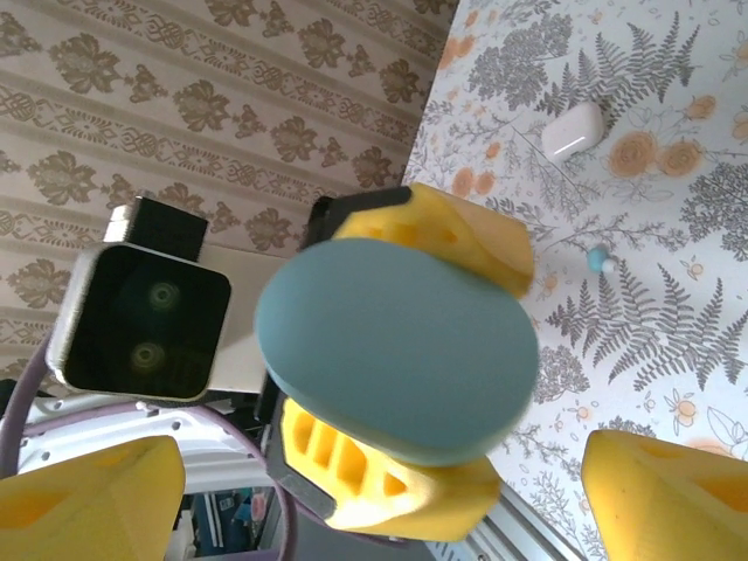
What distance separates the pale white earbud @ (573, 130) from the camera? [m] about 0.420 metres
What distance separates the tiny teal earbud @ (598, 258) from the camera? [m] about 0.388 metres
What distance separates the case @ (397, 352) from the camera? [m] about 0.083 metres
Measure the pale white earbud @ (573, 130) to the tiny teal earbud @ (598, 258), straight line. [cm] about 12.5 centimetres
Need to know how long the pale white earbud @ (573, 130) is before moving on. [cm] about 5.8 centimetres
